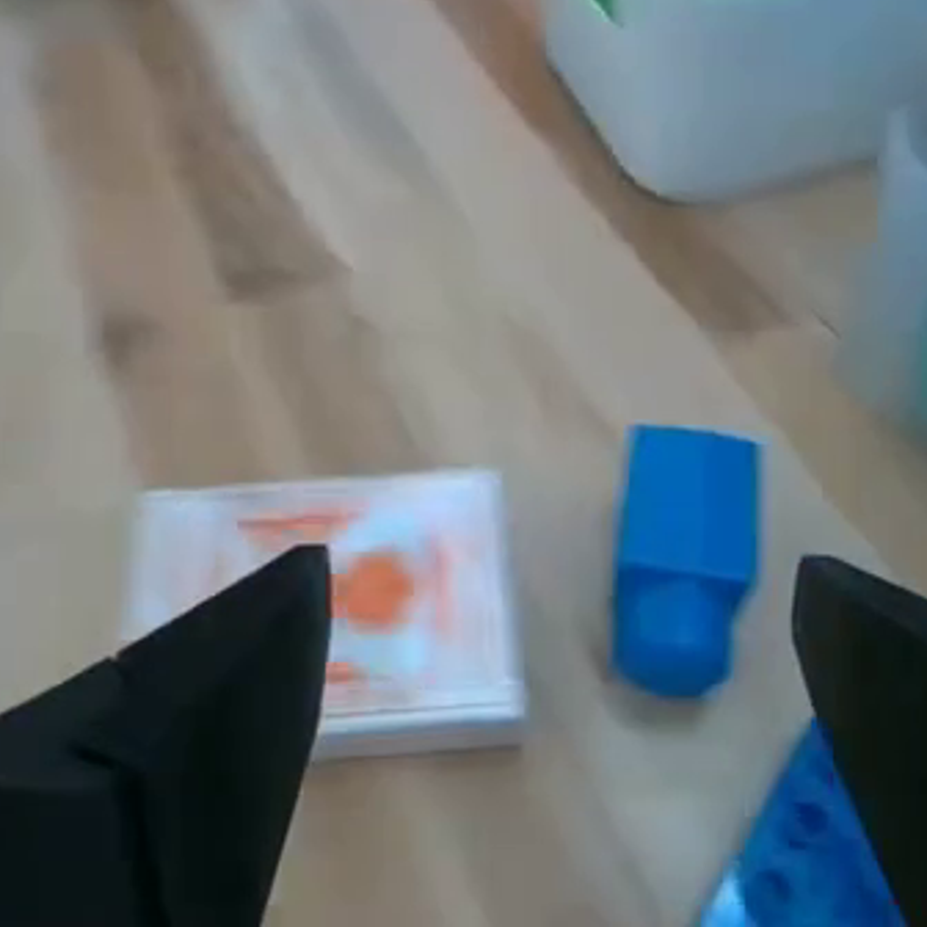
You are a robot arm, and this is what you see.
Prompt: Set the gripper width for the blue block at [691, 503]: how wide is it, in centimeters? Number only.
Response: 3.1

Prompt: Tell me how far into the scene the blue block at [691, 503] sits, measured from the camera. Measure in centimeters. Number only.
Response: 21.1

